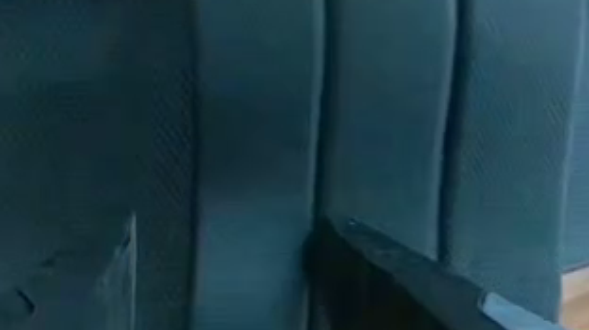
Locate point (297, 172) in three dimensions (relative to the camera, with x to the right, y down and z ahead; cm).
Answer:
(0.0, 0.1, 10.4)

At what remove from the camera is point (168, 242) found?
0.104 m

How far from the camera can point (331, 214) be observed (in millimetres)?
106

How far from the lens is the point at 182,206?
0.336ft

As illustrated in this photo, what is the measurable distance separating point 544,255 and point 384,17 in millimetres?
53

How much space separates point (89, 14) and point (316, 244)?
55 mm

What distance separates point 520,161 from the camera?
0.113 meters

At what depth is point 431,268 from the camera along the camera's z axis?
8.7cm

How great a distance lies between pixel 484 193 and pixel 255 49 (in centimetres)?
4.7

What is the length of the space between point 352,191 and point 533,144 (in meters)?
0.033

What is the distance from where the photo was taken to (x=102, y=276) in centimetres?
7.5

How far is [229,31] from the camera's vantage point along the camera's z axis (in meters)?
0.097

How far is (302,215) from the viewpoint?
0.106 metres

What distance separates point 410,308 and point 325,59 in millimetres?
42

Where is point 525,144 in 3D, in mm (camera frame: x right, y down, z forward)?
(39, -4, 113)

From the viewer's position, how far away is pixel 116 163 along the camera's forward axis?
10.0 centimetres

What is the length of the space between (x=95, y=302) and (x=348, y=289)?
40 millimetres

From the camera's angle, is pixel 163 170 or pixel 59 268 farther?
pixel 163 170

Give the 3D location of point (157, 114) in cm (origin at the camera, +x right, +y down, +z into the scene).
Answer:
(-2.3, -0.8, 10.0)

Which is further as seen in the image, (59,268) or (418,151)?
(418,151)
